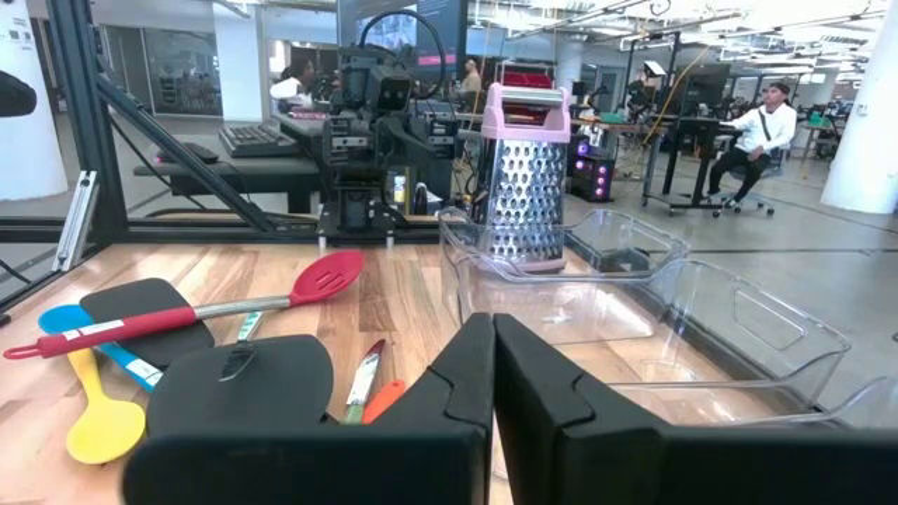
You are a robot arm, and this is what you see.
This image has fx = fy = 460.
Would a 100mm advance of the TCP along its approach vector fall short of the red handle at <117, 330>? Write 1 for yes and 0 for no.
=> 1
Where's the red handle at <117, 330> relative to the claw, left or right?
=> Should be left.
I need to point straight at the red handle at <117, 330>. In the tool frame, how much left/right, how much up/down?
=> Shift 291mm to the left and 138mm down.
